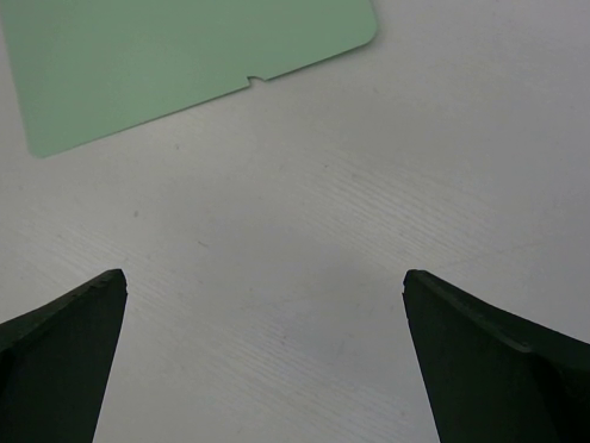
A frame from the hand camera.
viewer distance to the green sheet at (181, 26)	378 mm
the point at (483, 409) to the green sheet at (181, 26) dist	368 mm
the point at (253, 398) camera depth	360 mm
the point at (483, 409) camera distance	99 mm
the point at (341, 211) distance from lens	358 mm
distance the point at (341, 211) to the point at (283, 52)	133 mm
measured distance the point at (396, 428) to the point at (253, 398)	107 mm
